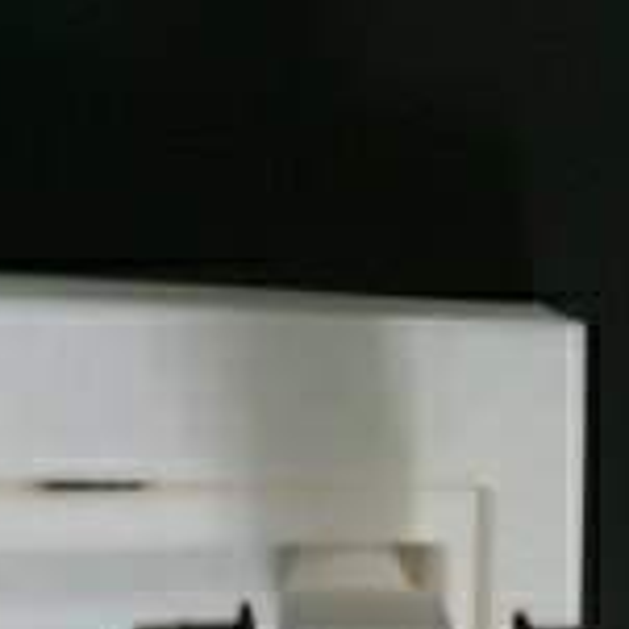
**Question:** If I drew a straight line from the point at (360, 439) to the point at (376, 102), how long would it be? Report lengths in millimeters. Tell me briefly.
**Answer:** Going straight from the point at (360, 439) to the point at (376, 102) covers 51 millimeters.

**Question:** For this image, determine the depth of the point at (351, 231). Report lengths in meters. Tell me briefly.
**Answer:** Looking through the camera, the point at (351, 231) is about 0.161 meters away.

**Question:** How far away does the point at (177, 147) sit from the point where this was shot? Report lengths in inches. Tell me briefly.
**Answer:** In this image, the depth of the point at (177, 147) is roughly 6.2 inches.

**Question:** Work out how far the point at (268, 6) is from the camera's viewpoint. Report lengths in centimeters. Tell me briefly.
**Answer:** The camera sees the point at (268, 6) at a depth of 15.7 centimeters.

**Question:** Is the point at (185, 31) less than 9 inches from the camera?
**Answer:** yes

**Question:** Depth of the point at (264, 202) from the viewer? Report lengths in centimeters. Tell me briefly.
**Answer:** From the viewpoint of this photo, the point at (264, 202) is 15.9 centimeters away.

